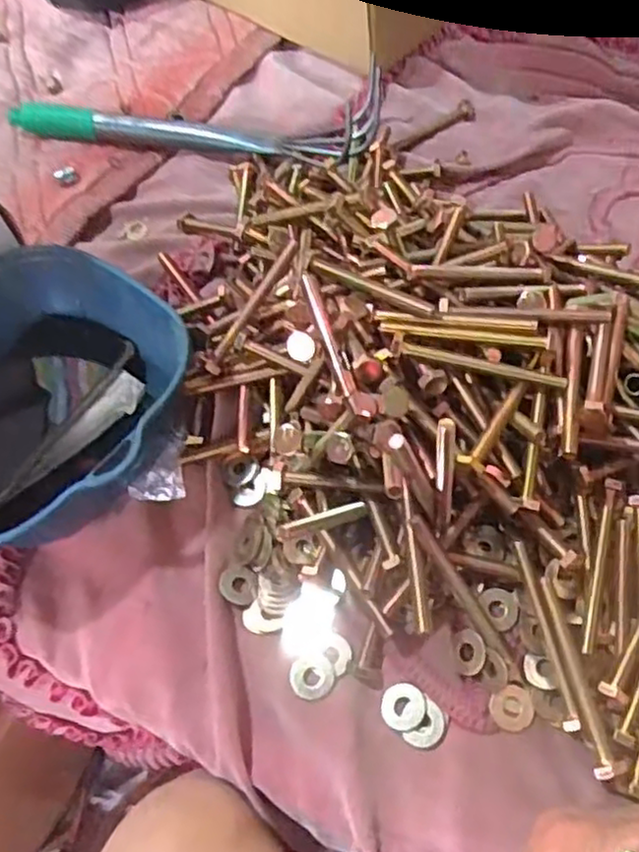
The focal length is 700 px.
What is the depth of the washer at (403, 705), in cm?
39.8
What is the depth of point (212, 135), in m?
0.635
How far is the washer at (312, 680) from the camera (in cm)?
40.9
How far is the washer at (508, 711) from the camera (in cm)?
39.8
